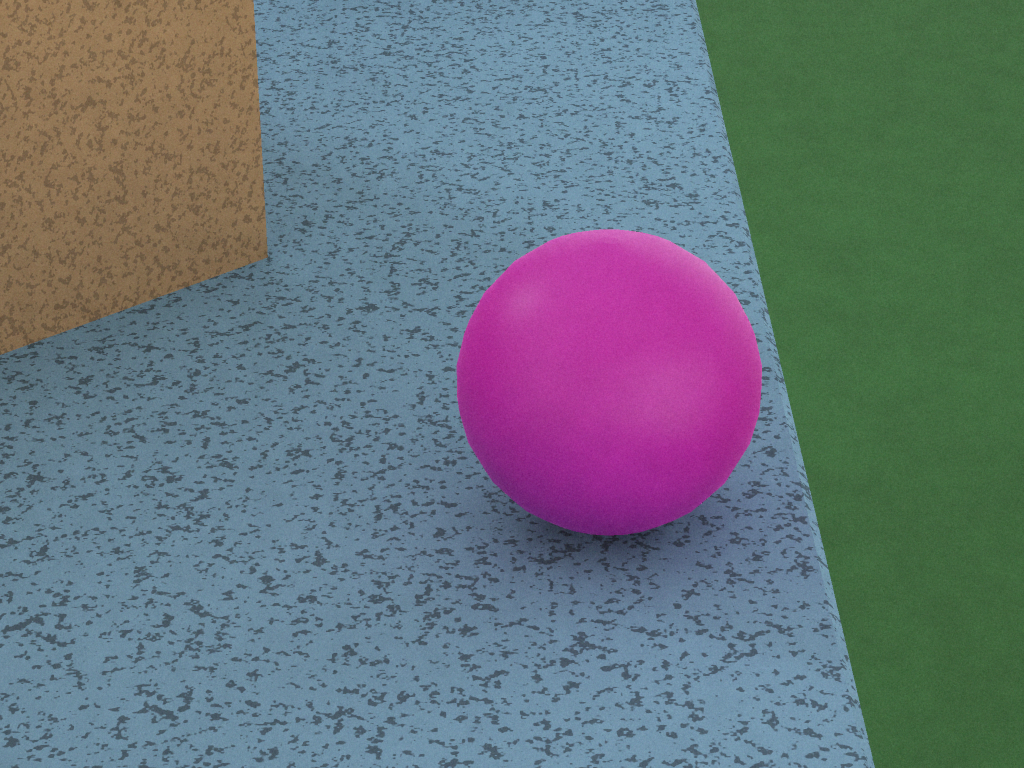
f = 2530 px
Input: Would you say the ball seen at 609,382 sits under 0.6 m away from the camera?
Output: Yes.
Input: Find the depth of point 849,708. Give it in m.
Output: 0.422
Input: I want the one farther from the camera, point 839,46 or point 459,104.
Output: point 839,46
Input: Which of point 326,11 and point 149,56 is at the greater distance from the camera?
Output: point 326,11
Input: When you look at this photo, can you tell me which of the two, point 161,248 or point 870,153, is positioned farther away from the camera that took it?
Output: point 870,153
